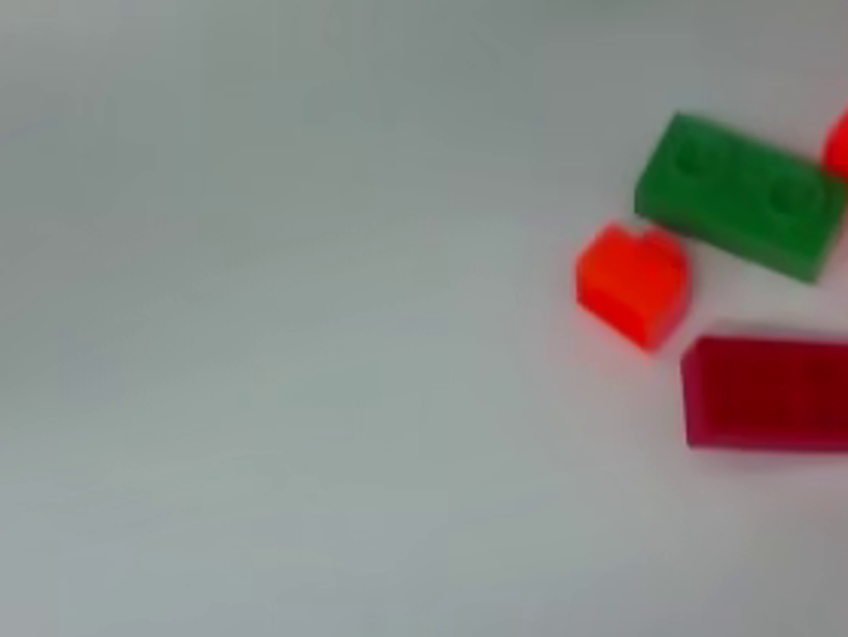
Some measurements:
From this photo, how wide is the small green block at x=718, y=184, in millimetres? Approximately 17 mm
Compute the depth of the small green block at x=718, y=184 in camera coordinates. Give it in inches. Approximately 11.7 in
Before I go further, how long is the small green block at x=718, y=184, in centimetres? Approximately 3.1 cm
